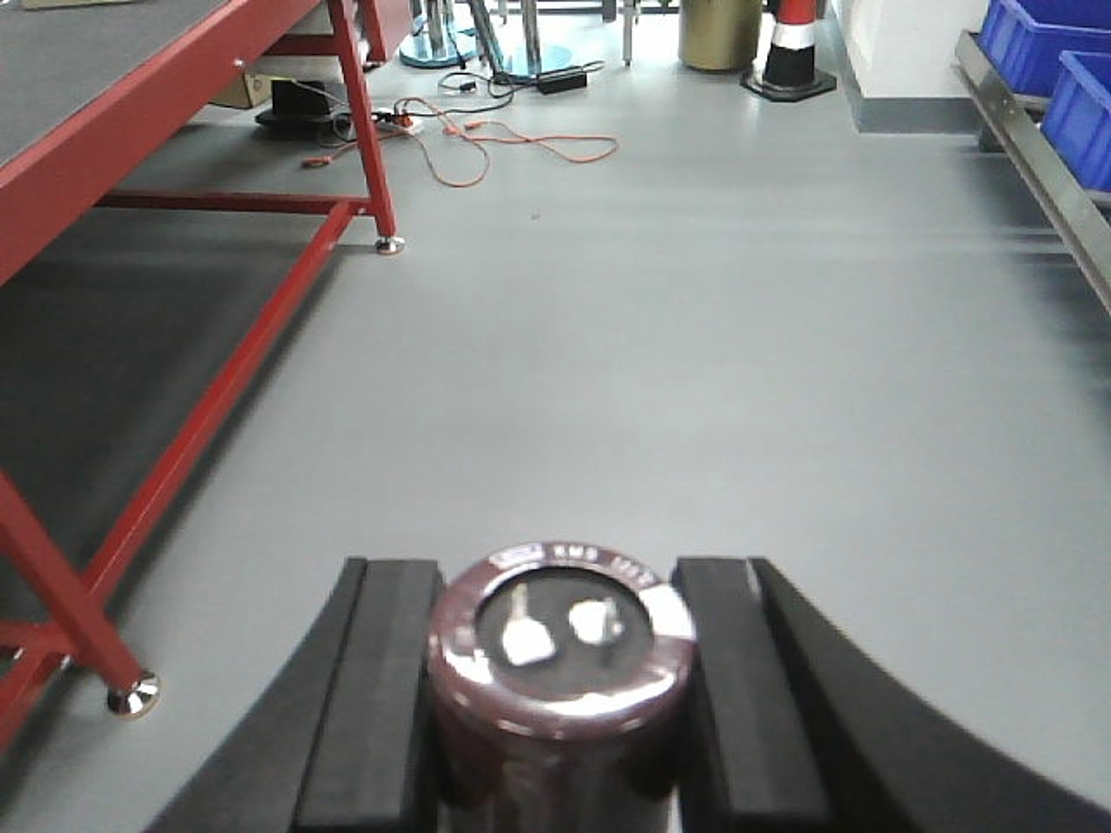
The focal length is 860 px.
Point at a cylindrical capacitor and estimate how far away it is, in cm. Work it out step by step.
Position in the image: (561, 646)
Edges: (433, 688), (684, 688)
Size in pixels = 684 - 433 = 251 px
True size ≈ 2.8 cm
Distance = focal length × true size / size in pixels = 860 × 2.8 / 251 = 9.6 cm
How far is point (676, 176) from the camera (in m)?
2.51
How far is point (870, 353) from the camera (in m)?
1.87
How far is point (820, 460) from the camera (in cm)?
163.2
